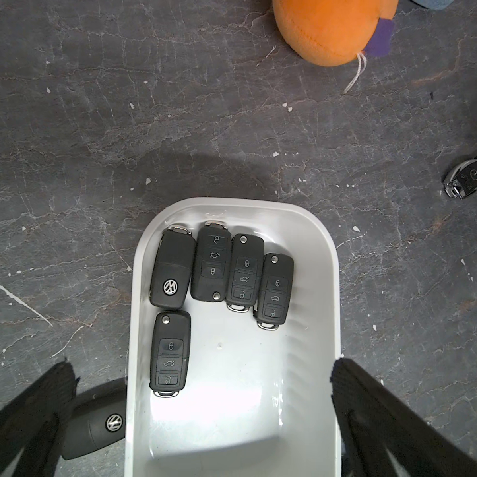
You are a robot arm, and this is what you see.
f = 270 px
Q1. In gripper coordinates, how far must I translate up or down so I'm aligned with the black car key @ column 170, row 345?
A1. down: 9.9 centimetres

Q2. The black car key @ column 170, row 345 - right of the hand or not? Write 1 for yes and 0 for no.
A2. 0

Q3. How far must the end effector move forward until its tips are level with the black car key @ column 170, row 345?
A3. 10.0 centimetres

